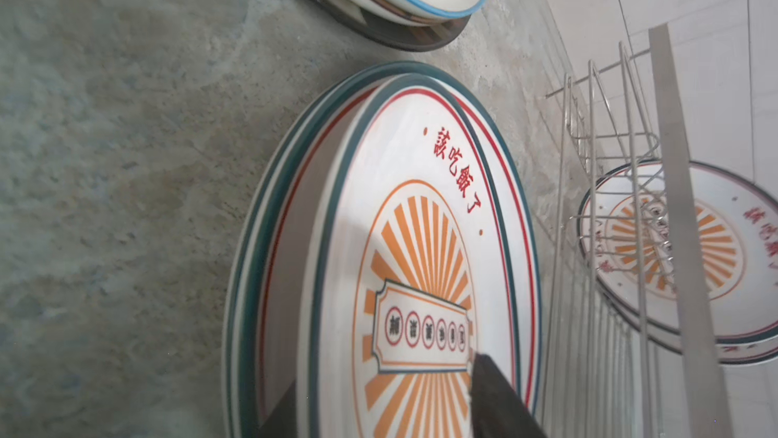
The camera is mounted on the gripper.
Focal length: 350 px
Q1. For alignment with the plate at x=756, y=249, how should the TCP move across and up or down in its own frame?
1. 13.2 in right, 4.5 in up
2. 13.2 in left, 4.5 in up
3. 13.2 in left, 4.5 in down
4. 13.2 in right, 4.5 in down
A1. 4. 13.2 in right, 4.5 in down

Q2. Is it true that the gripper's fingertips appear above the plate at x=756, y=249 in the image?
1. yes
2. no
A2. 2. no

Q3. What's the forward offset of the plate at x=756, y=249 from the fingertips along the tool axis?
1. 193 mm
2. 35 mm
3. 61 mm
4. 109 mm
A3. 1. 193 mm

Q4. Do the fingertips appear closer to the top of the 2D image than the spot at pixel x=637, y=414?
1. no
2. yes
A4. 2. yes

